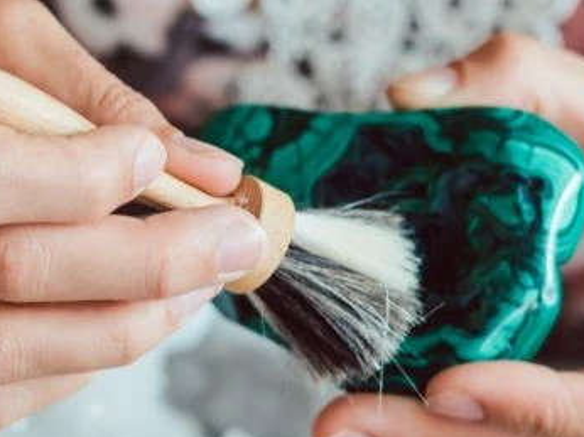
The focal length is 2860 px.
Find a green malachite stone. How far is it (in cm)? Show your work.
Pixel: (451, 213)
Opposite edges: (230, 108), (557, 279)
Apparent size = √((557 − 230)² + (279 − 108)²) = 369 px
Actual size ≈ 7.8 cm
Distance from the camera = focal length × actual size / apparent size = 2860 × 7.8 / 369 = 60.5 cm
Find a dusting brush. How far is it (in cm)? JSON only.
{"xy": [299, 264], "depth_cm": 59.3}
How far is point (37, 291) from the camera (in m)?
0.55
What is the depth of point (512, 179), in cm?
59.0
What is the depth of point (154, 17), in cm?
74.6
